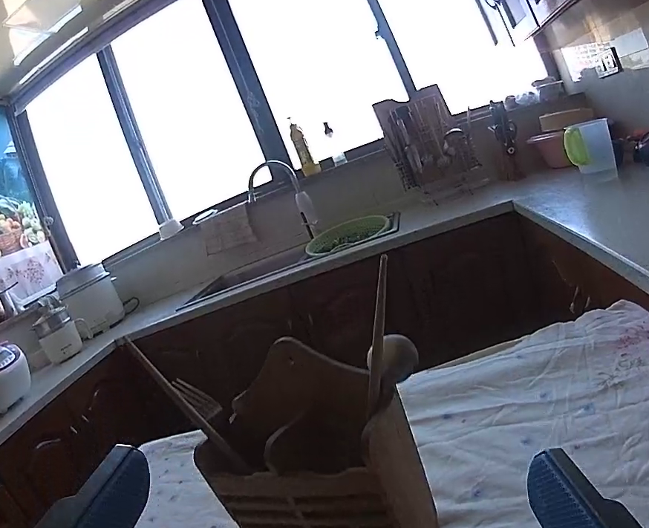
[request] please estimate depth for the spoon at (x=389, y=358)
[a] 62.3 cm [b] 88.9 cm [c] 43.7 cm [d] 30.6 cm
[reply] d
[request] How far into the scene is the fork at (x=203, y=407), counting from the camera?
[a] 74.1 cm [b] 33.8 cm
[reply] b
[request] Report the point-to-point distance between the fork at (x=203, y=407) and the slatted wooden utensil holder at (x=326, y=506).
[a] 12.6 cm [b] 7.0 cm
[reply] a
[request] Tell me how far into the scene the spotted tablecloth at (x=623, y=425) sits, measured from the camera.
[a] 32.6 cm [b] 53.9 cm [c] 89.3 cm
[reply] a
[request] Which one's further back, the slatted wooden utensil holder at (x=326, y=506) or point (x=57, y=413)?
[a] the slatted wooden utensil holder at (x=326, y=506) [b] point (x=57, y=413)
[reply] b
